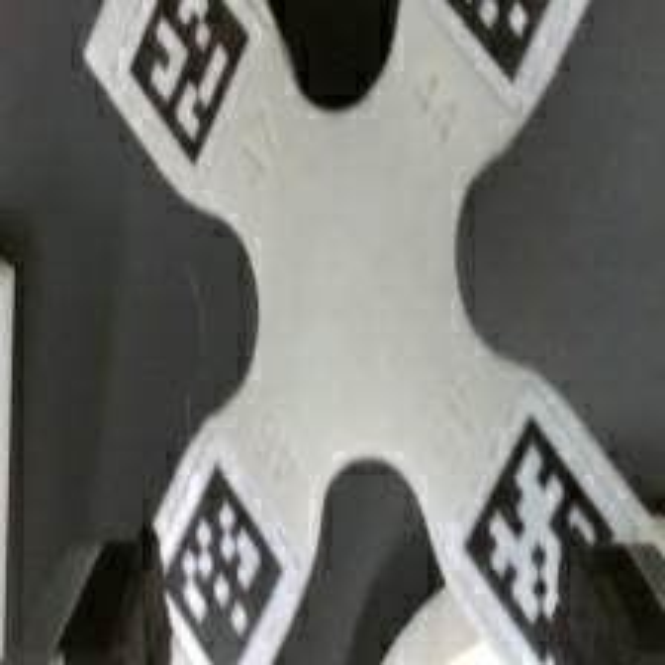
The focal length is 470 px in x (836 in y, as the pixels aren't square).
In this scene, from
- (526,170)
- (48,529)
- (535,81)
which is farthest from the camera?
(48,529)

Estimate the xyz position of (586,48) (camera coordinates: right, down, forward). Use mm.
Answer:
(60, -38, 114)

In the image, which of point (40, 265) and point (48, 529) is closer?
point (40, 265)

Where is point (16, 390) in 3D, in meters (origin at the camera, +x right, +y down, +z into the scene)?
(-0.111, 0.012, 0.163)

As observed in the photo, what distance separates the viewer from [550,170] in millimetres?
124

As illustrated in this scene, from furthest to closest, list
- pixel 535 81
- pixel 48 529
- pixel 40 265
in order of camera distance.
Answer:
pixel 48 529 > pixel 40 265 > pixel 535 81

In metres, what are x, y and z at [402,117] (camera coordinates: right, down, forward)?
(0.013, -0.024, 0.094)

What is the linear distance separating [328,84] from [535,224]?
6.1cm

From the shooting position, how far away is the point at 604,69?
0.378 feet

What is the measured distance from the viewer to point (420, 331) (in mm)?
93

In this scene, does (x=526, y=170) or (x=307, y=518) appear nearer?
(x=307, y=518)

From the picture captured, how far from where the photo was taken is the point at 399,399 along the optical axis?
0.308 ft

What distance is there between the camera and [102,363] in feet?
0.513

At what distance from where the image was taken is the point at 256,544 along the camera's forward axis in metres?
0.099

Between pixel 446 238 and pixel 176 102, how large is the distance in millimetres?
60

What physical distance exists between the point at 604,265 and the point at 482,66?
64 millimetres

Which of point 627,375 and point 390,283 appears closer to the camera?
point 390,283

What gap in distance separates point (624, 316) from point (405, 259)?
0.265 ft

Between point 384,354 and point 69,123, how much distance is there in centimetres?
9.8

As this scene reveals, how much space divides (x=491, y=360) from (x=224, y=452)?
0.183ft

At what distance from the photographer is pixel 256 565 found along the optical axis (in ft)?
0.325

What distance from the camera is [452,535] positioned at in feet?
0.303

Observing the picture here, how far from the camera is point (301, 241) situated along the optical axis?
0.097m
